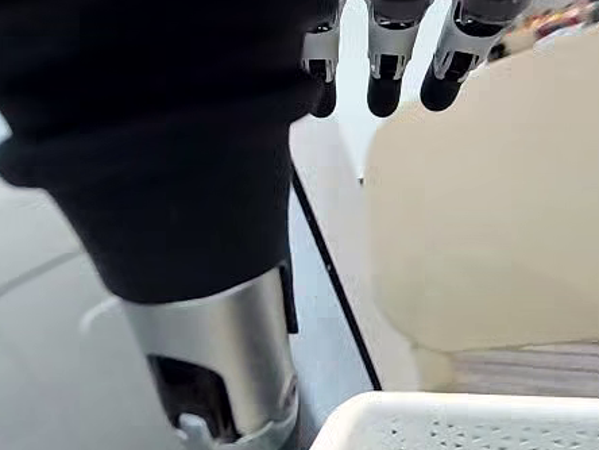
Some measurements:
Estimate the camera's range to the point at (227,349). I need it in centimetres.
7 centimetres.
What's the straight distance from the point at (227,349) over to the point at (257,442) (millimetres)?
22 millimetres.
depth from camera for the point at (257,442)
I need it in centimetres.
8 centimetres.
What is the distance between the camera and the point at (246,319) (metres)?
0.07 metres.
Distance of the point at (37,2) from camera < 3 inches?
Yes.
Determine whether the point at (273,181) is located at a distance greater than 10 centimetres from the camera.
No.
